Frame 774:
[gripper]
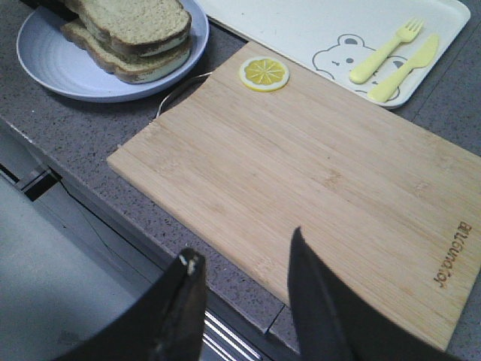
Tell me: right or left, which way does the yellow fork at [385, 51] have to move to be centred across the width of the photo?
left
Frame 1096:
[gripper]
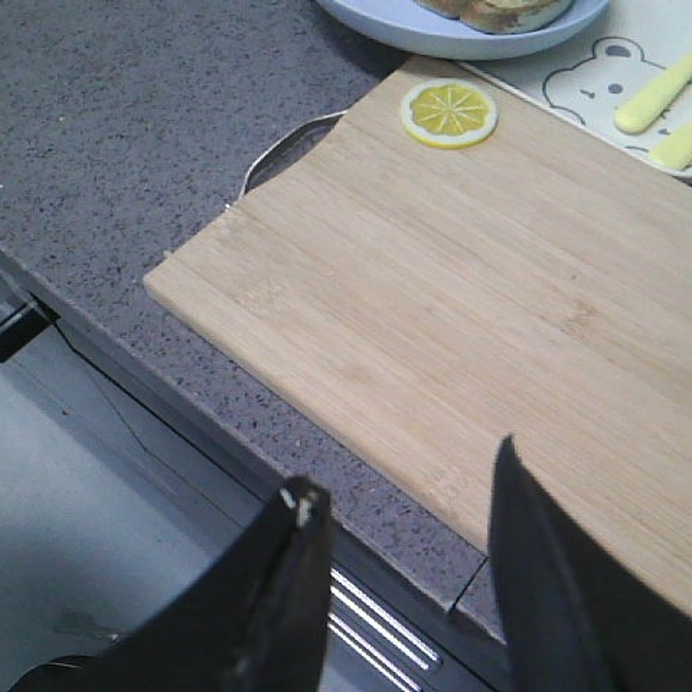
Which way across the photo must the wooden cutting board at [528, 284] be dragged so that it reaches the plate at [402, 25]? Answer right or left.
left
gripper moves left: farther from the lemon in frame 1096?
Yes.
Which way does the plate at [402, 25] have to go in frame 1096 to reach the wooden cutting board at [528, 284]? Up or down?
down
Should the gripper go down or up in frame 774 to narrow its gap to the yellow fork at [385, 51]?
up
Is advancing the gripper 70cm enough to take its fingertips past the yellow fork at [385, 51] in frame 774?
Yes.
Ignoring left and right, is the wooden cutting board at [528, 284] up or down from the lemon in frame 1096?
down
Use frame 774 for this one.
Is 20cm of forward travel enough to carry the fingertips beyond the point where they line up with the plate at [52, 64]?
No.
